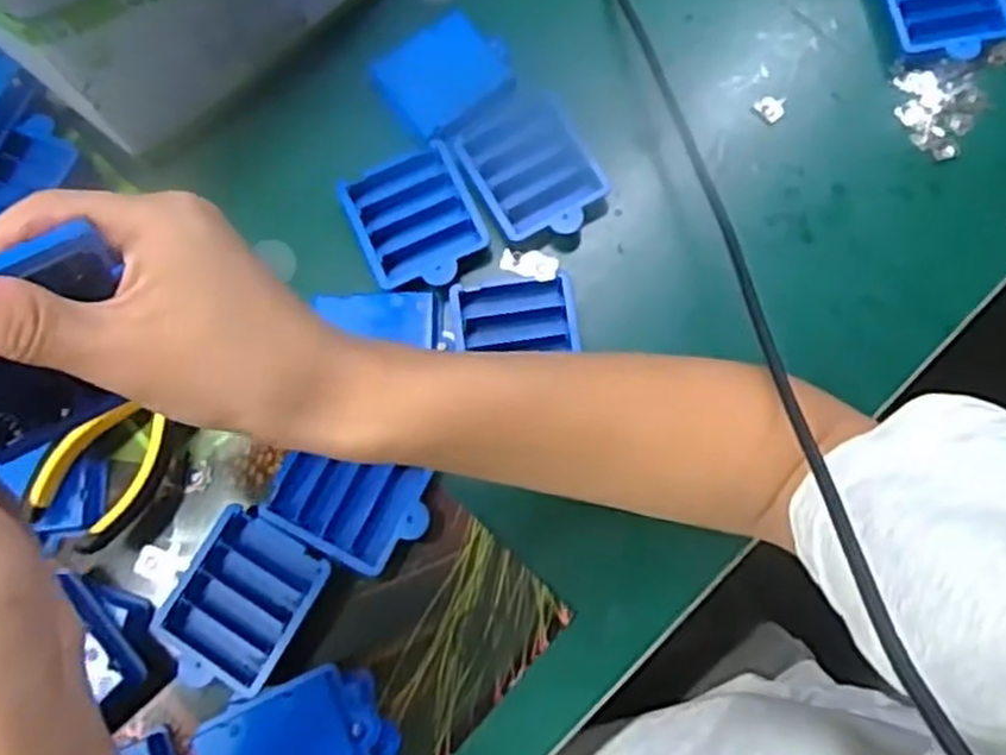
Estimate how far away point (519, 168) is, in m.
0.49
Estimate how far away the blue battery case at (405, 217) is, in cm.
48.9
